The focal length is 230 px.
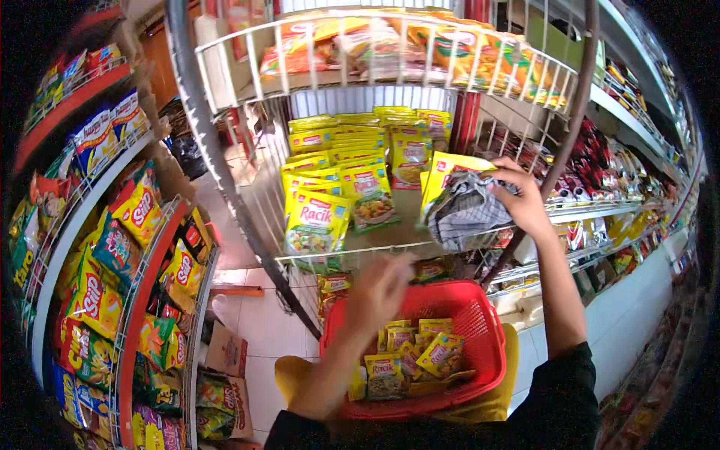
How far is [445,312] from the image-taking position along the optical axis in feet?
1.990

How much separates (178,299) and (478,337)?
0.921 m

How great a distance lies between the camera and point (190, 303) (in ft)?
2.087

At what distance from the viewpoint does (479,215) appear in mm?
322

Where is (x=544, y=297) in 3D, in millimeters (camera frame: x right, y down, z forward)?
(290, 101, 269)

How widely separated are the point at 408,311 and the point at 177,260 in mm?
790

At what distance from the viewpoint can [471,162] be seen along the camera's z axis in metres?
0.284

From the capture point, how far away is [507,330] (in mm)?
534

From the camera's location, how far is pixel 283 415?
0.298 meters

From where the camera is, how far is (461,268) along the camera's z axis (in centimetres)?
66.9

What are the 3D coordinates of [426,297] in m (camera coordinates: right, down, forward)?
(0.185, 0.184, 0.622)

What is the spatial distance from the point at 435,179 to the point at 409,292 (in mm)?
425

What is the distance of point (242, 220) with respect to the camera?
25.3 centimetres

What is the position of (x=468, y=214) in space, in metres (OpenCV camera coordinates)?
(0.162, -0.029, 0.324)

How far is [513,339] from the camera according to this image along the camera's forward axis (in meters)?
0.512
